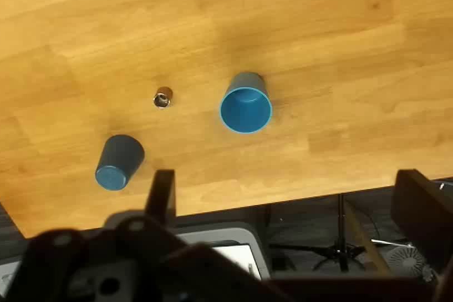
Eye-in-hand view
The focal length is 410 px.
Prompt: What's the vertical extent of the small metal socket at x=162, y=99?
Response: 65 millimeters.

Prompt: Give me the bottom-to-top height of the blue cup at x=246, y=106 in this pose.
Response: 84 millimeters.

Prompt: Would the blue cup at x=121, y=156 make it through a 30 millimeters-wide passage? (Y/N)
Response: N.

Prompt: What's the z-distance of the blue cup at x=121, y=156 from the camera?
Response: 705 millimeters.

